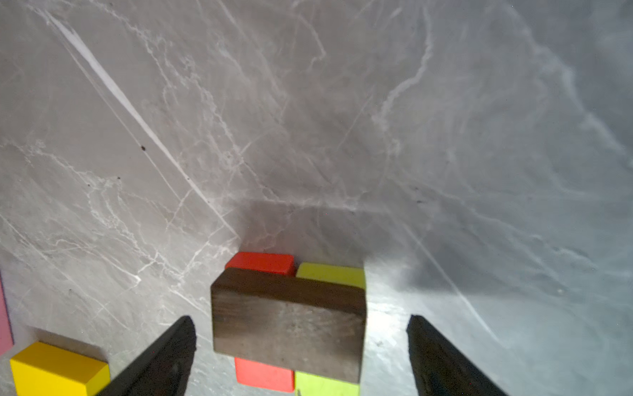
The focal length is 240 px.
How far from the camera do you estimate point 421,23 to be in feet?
0.29

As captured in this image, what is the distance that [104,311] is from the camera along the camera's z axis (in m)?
0.14

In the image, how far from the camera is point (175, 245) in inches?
4.90

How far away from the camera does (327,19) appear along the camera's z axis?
0.301 feet

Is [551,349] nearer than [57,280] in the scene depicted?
Yes

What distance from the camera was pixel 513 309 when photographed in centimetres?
10.8

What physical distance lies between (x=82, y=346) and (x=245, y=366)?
13.0 cm

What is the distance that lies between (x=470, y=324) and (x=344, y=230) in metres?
0.07

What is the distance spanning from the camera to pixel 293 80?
3.87 inches

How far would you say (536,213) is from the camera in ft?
0.32

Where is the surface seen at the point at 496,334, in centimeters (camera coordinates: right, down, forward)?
(7.9, 5.6, 11.2)

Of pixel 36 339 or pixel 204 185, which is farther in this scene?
pixel 36 339

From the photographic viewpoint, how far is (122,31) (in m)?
0.10

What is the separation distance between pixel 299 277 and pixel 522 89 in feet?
0.34

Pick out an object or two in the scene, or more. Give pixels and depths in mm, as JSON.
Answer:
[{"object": "smooth red bar", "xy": [261, 263], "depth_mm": 109}, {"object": "grainy brown bar", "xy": [288, 328], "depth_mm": 90}]

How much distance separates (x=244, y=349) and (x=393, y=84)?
0.12 m

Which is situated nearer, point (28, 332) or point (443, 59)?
point (443, 59)

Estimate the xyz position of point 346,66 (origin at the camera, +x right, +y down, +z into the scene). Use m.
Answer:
(0.011, -0.049, 0.095)
